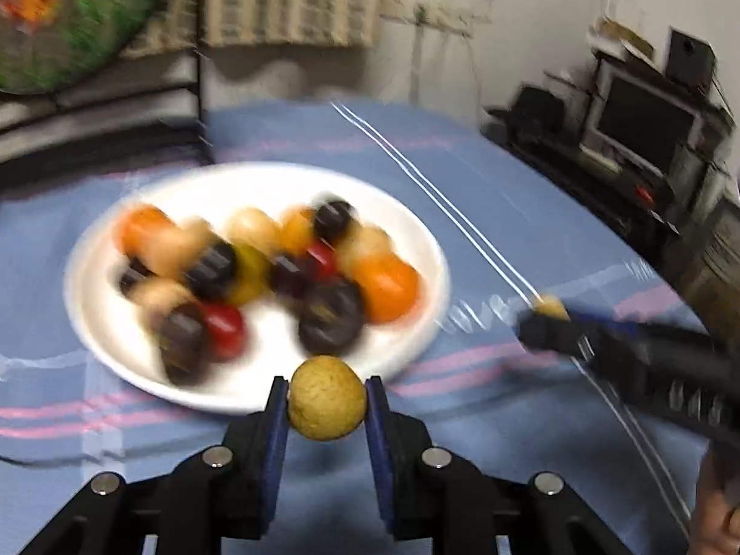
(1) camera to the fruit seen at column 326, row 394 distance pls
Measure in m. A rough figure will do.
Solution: Roughly 0.11 meters.
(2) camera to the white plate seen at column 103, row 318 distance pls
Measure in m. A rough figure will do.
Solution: Roughly 0.21 meters.
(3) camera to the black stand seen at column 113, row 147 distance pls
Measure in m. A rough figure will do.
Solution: Roughly 0.36 meters.
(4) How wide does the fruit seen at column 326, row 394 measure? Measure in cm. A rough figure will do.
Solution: Around 2 centimeters across.
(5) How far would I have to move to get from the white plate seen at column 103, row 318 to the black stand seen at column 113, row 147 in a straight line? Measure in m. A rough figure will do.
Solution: About 0.26 meters, straight-line.
